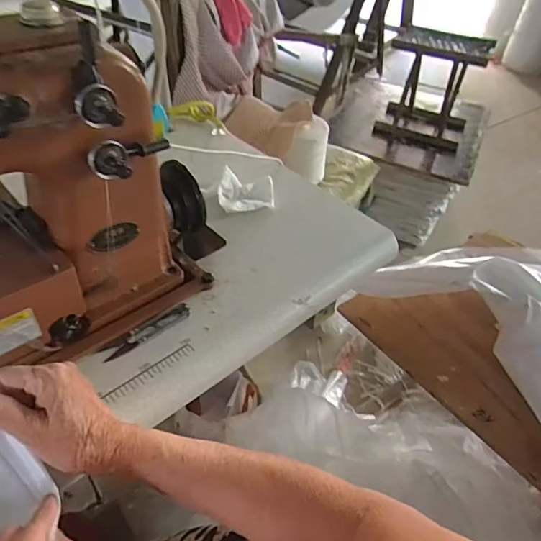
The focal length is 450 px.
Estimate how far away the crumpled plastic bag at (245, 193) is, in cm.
67.5
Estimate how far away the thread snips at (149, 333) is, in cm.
48.4
